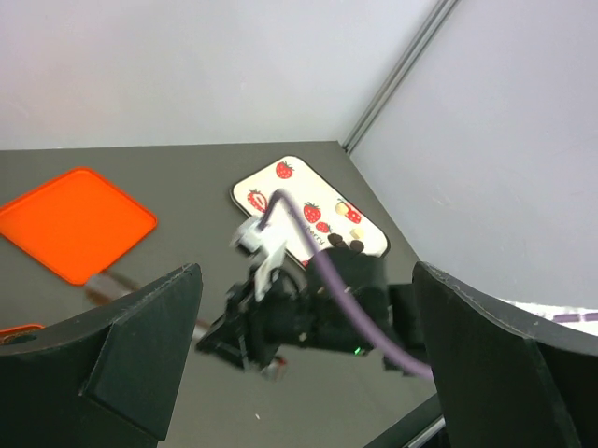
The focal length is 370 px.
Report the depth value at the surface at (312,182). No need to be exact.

~937 mm.

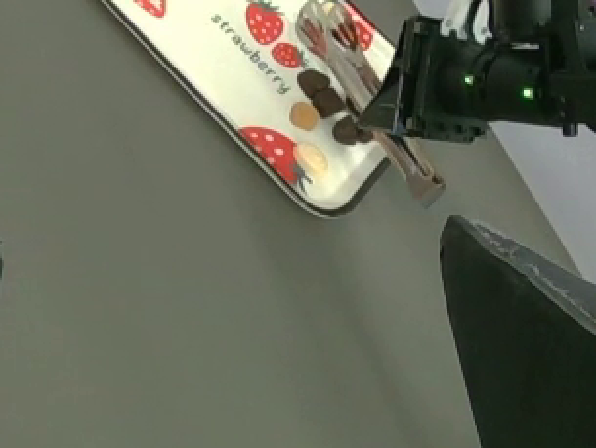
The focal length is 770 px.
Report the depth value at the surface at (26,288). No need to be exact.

~553 mm.

